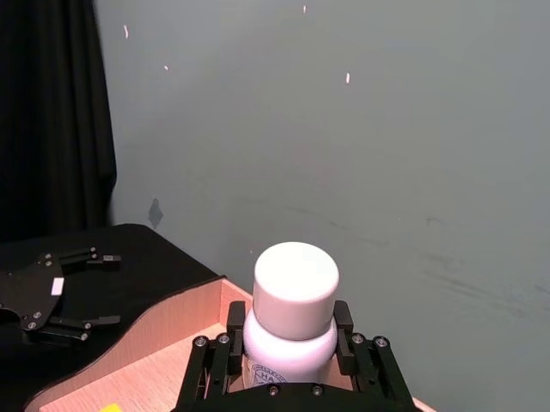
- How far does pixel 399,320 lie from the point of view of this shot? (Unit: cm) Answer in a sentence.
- In camera coordinates, pixel 399,320 has a depth of 41cm.
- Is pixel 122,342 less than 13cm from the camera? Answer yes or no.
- No.
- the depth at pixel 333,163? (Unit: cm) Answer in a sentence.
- Pixel 333,163 has a depth from the camera of 44cm.
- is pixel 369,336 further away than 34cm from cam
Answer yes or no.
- Yes.
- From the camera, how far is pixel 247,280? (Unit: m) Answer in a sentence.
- Along the camera's viewing axis, pixel 247,280 is 0.60m out.
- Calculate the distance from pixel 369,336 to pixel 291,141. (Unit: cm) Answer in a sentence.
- Pixel 369,336 and pixel 291,141 sit about 28cm from each other.
